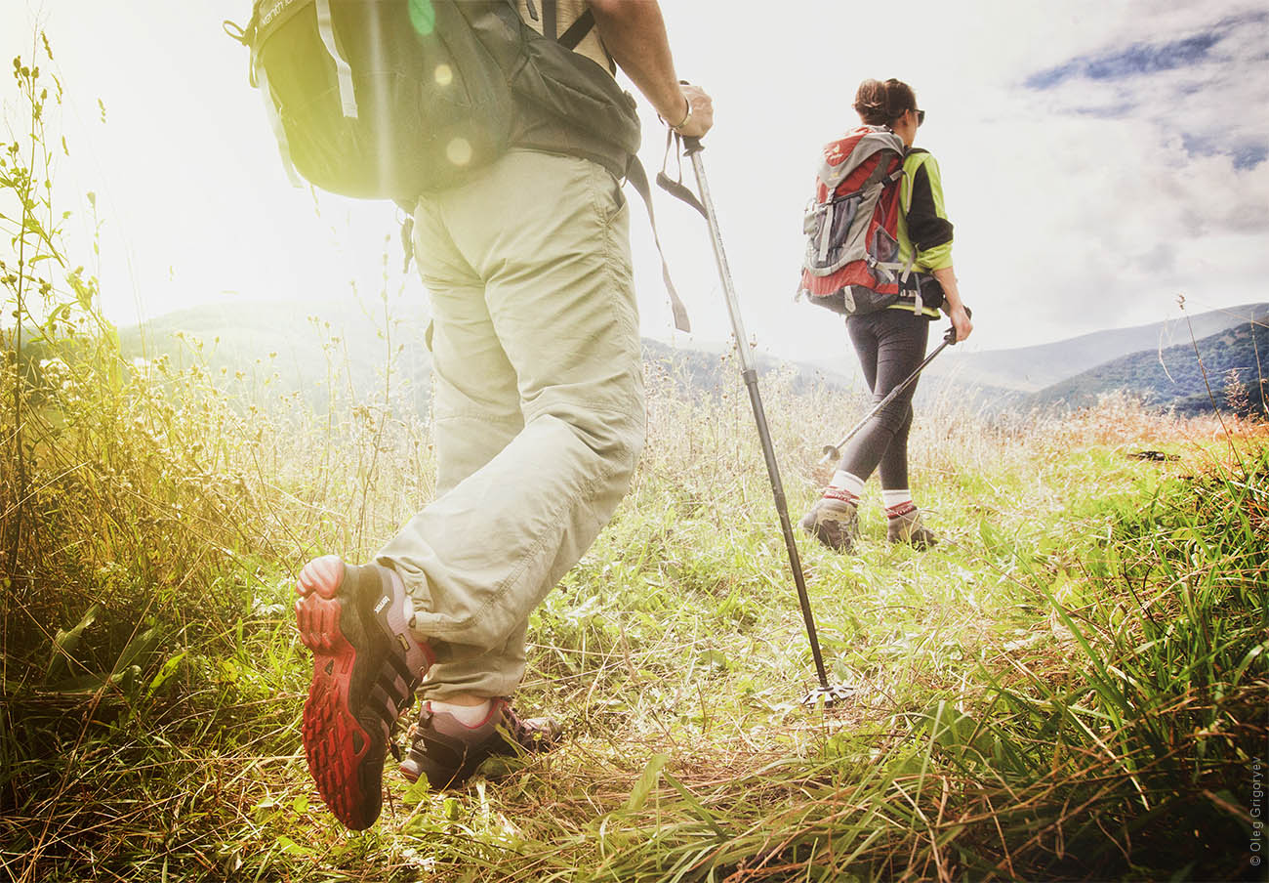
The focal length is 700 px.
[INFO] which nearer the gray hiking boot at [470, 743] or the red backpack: gray hiking boot
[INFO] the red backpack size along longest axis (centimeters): 53.3
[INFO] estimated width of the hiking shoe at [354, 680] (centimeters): 11.8
